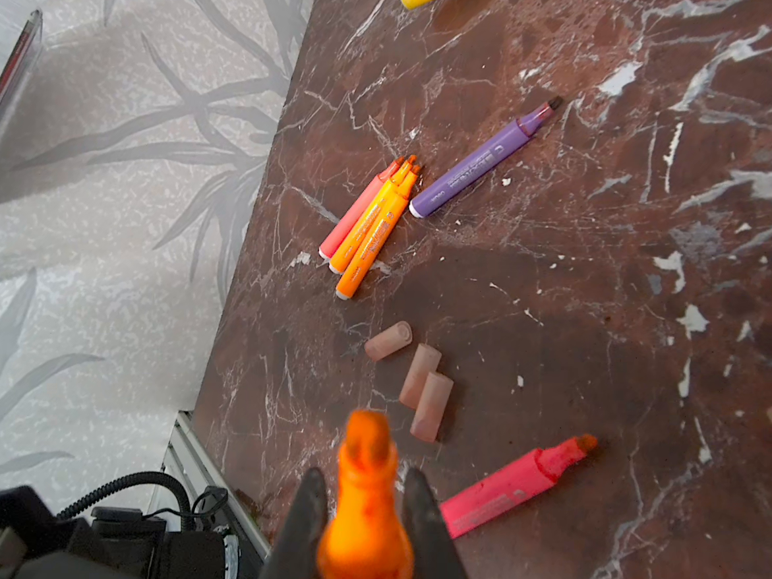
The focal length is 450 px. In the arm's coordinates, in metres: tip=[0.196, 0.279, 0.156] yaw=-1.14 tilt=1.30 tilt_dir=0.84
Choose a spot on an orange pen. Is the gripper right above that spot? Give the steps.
Orange pen: at (363, 525)
Going straight down, the gripper lands at: (352, 488)
Error right in the picture ≈ 0.022 m
Error up in the picture ≈ -0.008 m
Picture right, in the arm's axes = (cos(yaw), sin(yaw)) = (cos(-1.14), sin(-1.14)) = (0.418, -0.909)
Picture up, in the arm's axes = (-sin(yaw), cos(yaw)) = (0.909, 0.418)
Move = error right × picture right + error up × picture up = 0.022 × (0.418, -0.909) + (-0.008) × (0.909, 0.418) = (0.002, -0.023) m
Goal = tip + move = (0.196, 0.279) + (0.002, -0.023) = (0.198, 0.256) m
Distance to move = √(0.002² + (-0.023)²) = 0.023 m
Lined up (within 0.02 m)? 0.023 ≥ 0.02, so no
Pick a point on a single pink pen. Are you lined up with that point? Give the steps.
Single pink pen: at (515, 487)
Going straight down, the gripper lands at: (352, 488)
Error right in the picture ≈ -0.059 m (measured parallel to the ground, though from here the point appears right of the landing spot)
Error up in the picture ≈ 0.016 m
Picture right, in the arm's axes = (cos(yaw), sin(yaw)) = (cos(-1.14), sin(-1.14)) = (0.418, -0.909)
Picture up, in the arm's axes = (-sin(yaw), cos(yaw)) = (0.909, 0.418)
Move = error right × picture right + error up × picture up = -0.059 × (0.418, -0.909) + 0.016 × (0.909, 0.418) = (-0.010, 0.060) m
Goal = tip + move = (0.196, 0.279) + (-0.010, 0.060) = (0.186, 0.339) m
Distance to move = √((-0.010)² + 0.060²) = 0.061 m
Lined up (within 0.02 m)? 0.061 ≥ 0.02, so no
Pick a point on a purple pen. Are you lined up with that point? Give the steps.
Purple pen: at (479, 161)
Going straight down, the gripper lands at: (352, 488)
Error right in the picture ≈ -0.038 m (measured parallel to the ground, though from here the point appears right of the landing spot)
Error up in the picture ≈ 0.190 m
Picture right, in the arm's axes = (cos(yaw), sin(yaw)) = (cos(-1.14), sin(-1.14)) = (0.418, -0.909)
Picture up, in the arm's axes = (-sin(yaw), cos(yaw)) = (0.909, 0.418)
Move = error right × picture right + error up × picture up = -0.038 × (0.418, -0.909) + 0.190 × (0.909, 0.418) = (0.157, 0.114) m
Goal = tip + move = (0.196, 0.279) + (0.157, 0.114) = (0.353, 0.393) m
Distance to move = √(0.157² + 0.114²) = 0.194 m
Lined up (within 0.02 m)? 0.194 ≥ 0.02, so no
